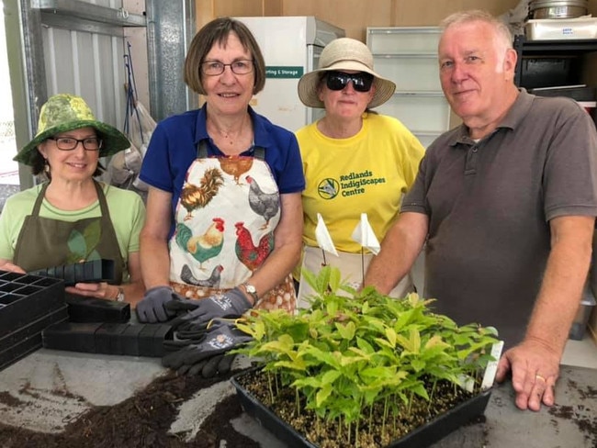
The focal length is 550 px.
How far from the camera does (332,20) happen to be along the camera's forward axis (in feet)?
16.2

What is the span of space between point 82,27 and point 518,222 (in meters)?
2.25

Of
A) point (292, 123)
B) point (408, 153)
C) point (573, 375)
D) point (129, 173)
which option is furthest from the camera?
point (292, 123)

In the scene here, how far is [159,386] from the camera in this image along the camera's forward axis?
1.15 meters

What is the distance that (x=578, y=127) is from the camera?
1.45 metres

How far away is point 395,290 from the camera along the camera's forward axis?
7.25 feet

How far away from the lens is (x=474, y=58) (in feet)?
5.11

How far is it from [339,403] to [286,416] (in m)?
0.13

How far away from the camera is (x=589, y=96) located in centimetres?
310

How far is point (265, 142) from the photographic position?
175cm

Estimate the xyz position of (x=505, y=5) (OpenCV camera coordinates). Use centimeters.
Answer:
(168, -177, 450)

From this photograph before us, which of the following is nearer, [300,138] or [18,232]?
[18,232]

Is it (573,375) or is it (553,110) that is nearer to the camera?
(573,375)

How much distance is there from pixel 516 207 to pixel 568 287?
0.31 metres

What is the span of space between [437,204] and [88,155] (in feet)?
3.73

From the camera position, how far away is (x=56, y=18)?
2.48 m

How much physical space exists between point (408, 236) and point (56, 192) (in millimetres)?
1156

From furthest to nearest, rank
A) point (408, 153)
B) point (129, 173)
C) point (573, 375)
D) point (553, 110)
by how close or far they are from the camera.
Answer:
point (129, 173) → point (408, 153) → point (553, 110) → point (573, 375)

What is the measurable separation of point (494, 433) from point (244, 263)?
3.20ft

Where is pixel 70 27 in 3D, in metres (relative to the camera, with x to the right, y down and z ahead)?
(-1.07, -0.93, 2.61)

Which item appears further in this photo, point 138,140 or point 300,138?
point 138,140

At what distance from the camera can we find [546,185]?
1.46m

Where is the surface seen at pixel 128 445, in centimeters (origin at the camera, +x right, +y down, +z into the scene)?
(-29, 38, 95)
